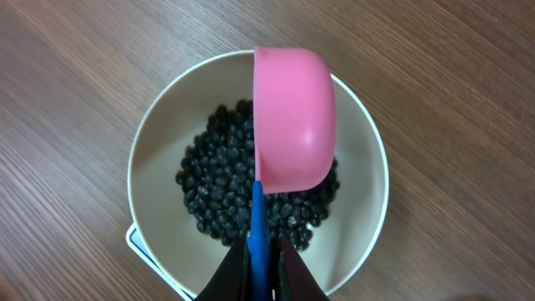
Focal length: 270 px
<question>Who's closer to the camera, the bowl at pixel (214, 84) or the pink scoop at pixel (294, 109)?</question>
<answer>In this photo, of the bowl at pixel (214, 84) and the pink scoop at pixel (294, 109), the one closer to the camera is the pink scoop.</answer>
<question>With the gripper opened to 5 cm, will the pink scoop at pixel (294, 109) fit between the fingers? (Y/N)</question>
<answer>Y</answer>
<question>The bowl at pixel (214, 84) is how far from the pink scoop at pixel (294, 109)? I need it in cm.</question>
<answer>The straight-line distance between the pink scoop at pixel (294, 109) and the bowl at pixel (214, 84) is 11.1 cm.</answer>
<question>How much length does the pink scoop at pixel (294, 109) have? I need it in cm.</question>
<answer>The maximum extent of the pink scoop at pixel (294, 109) is roughly 6.3 cm.</answer>
